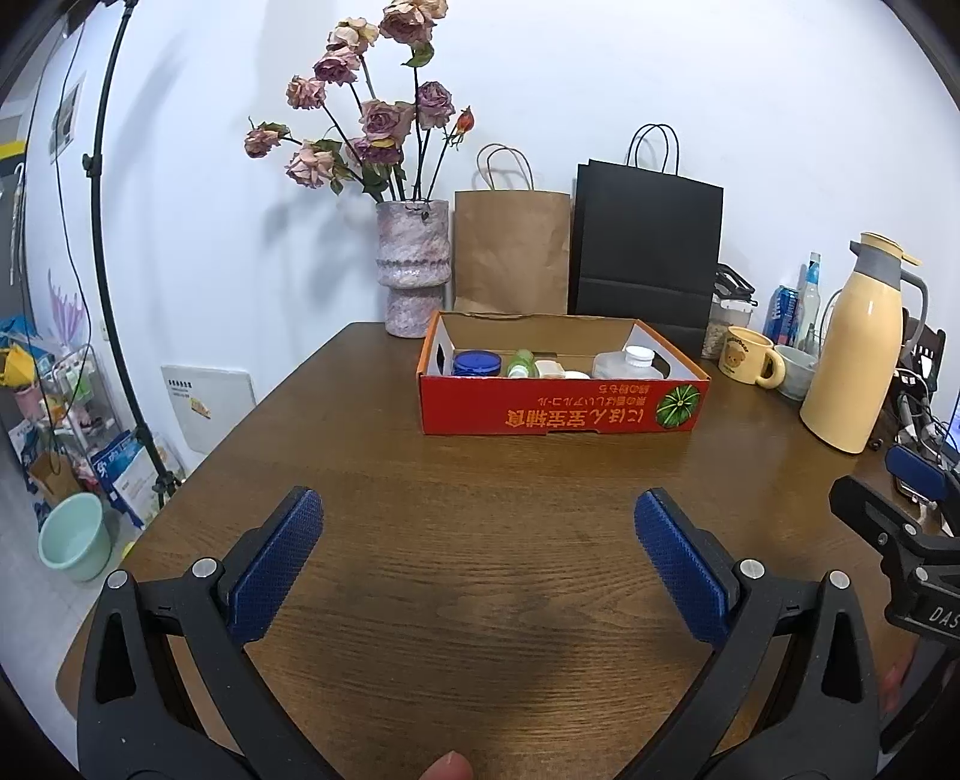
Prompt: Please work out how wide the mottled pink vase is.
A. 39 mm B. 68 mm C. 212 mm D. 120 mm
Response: D. 120 mm

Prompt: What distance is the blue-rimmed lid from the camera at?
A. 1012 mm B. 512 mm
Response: B. 512 mm

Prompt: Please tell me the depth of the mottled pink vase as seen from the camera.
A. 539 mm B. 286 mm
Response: A. 539 mm

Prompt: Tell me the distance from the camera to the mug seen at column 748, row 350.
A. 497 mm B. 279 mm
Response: A. 497 mm

